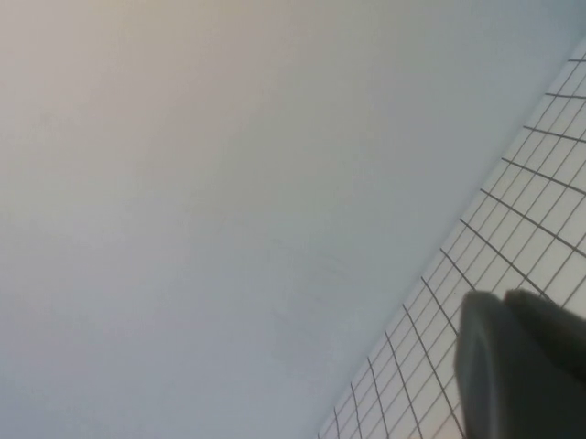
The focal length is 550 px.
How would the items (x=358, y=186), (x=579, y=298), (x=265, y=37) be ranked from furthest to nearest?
1. (x=358, y=186)
2. (x=265, y=37)
3. (x=579, y=298)

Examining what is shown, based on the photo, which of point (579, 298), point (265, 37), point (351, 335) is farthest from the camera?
point (351, 335)

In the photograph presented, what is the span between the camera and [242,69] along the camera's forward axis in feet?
2.26

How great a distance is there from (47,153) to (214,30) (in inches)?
10.38

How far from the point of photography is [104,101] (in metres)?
0.69

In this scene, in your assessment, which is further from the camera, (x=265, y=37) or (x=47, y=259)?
(x=47, y=259)

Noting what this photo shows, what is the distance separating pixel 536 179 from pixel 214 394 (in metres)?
0.53

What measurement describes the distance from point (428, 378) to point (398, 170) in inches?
10.67

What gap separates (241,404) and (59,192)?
15.84 inches

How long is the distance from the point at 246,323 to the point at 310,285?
0.355 feet

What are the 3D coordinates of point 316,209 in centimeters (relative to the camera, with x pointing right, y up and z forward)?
(3.4, 2.9, 75.0)

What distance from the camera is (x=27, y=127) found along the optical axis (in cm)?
70.2

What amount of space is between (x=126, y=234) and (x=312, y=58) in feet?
1.10

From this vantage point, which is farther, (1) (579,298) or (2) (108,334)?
(2) (108,334)

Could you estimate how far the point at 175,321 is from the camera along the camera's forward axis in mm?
793

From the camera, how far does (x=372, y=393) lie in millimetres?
738

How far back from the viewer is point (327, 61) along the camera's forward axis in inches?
27.19

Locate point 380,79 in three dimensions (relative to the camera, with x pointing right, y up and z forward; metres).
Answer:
(0.112, 0.192, 0.700)

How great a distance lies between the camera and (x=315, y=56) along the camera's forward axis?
2.258 ft

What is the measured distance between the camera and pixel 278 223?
75.4 centimetres

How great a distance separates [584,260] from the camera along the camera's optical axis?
0.48 m

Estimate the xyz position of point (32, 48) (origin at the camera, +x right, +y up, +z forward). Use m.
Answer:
(-0.310, 0.221, 0.673)

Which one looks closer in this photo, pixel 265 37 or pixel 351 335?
pixel 265 37
